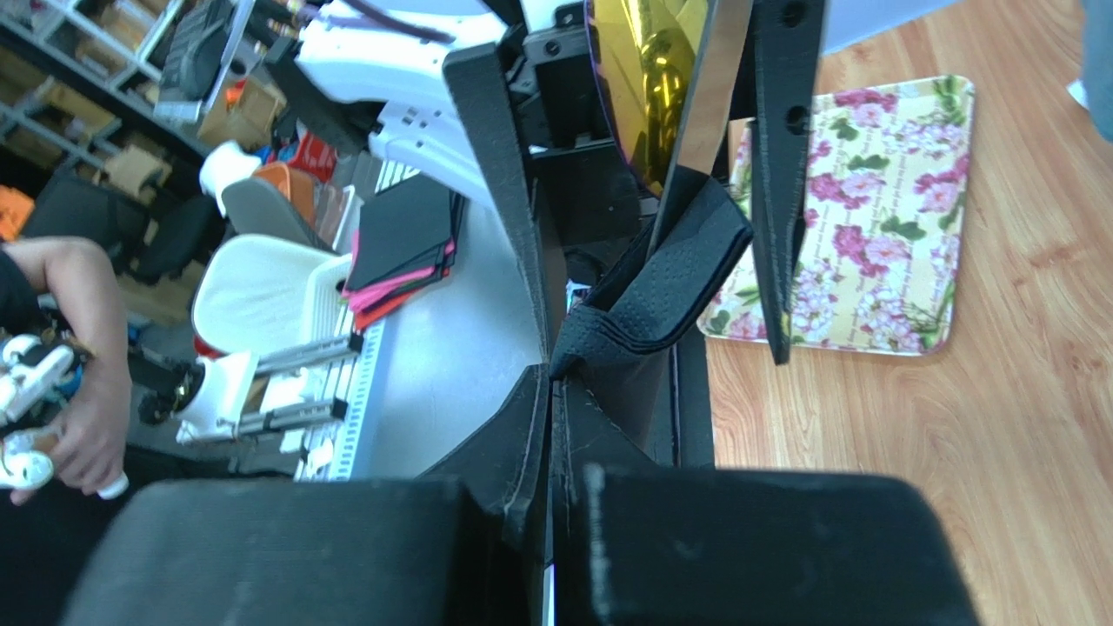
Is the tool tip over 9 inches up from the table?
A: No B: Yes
B
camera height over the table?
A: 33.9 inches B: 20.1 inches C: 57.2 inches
B
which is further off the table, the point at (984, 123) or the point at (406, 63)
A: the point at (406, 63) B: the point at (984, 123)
A
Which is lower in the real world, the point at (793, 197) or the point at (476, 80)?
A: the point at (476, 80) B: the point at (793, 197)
B
